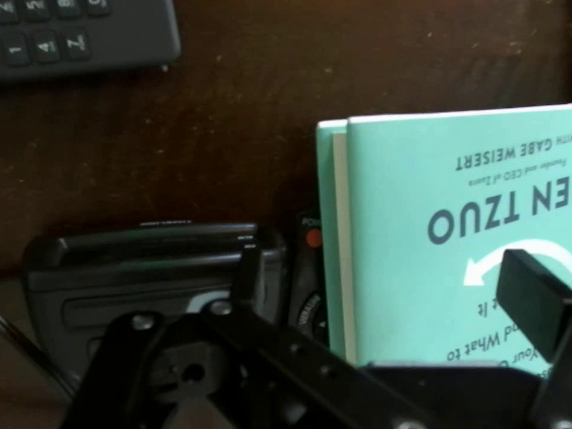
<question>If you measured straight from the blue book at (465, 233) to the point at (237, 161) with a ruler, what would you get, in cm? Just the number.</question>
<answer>10.2</answer>
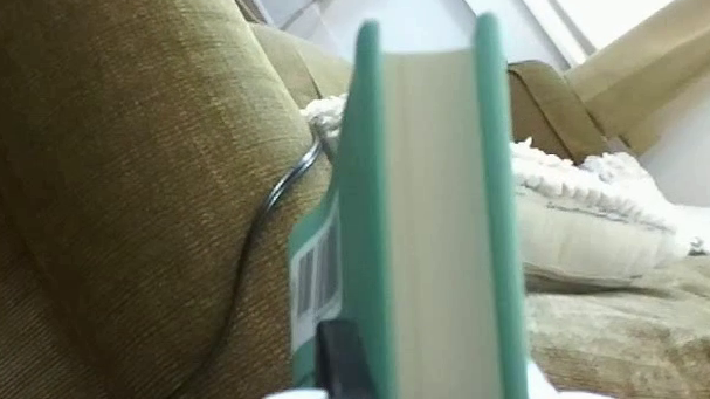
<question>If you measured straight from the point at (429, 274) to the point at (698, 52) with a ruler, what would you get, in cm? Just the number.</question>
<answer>254.8</answer>
